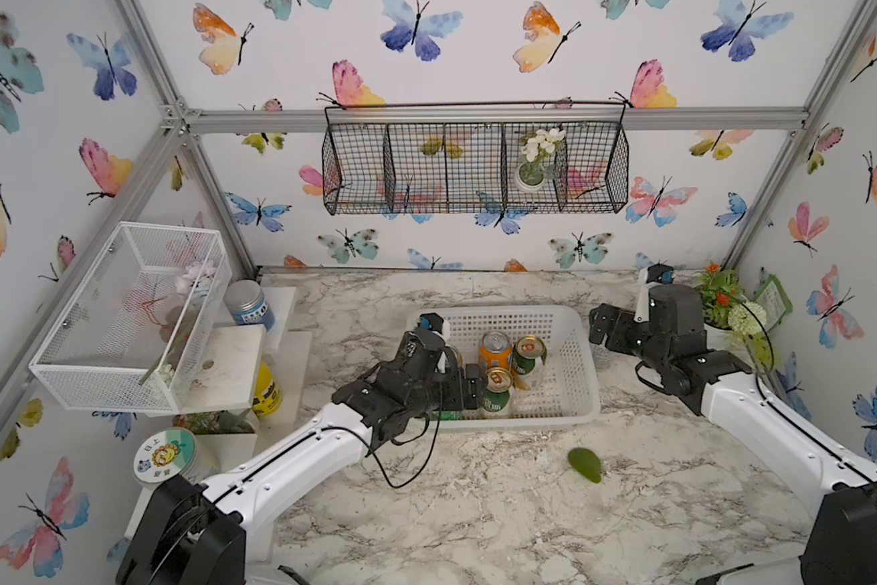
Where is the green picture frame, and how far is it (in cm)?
(773, 296), 110.4 cm
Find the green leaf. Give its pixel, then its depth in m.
(588, 465), 0.911 m
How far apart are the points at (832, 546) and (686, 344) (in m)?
0.277
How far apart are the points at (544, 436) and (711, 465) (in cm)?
30.6
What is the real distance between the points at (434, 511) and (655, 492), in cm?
39.0
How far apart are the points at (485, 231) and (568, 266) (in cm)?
23.0
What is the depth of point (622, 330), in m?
0.781
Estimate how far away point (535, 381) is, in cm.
99.0
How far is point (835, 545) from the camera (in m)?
0.433
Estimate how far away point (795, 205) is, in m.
1.025
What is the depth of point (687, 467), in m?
0.918
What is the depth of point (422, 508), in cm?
87.1
